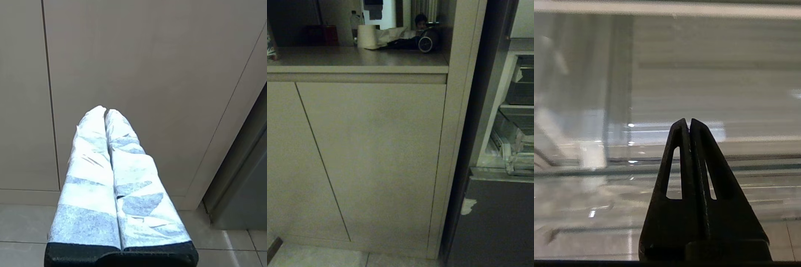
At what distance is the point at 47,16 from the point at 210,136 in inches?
21.66

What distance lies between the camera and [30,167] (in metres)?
0.870

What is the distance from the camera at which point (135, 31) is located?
588 mm

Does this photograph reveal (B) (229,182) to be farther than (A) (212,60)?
Yes

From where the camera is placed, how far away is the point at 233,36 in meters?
0.631

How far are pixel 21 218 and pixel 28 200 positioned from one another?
7.3 cm

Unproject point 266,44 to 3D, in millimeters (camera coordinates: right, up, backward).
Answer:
(279, 191, -658)

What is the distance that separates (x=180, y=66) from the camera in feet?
2.190

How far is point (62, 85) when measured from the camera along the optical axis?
65.7 cm

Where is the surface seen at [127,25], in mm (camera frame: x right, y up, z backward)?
(-14, 221, -575)

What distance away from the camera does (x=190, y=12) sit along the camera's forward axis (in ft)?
1.898

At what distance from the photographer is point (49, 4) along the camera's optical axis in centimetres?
51.9

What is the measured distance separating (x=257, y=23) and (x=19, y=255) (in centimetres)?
94.9

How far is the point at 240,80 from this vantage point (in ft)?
2.362

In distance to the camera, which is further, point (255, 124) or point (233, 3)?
point (255, 124)

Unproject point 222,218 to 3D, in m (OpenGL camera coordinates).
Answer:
(0.297, -0.294, -1.030)

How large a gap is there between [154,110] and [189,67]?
5.63 inches

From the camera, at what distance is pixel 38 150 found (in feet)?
2.667

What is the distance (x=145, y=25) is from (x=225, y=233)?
0.843 meters

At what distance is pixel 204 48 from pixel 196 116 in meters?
0.201
